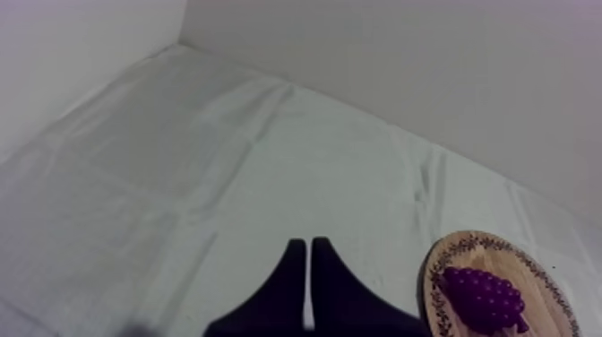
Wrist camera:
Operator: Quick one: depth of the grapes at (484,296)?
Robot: Roughly 33.2 cm
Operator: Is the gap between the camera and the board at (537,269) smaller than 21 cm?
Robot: No
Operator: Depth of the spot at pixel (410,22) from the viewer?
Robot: Roughly 57.6 cm
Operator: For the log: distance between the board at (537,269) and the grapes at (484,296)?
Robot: Roughly 21.2 cm
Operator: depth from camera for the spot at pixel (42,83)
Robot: Roughly 35.0 cm
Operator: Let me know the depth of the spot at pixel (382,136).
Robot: Roughly 61.7 cm
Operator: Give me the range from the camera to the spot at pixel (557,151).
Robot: Roughly 62.6 cm
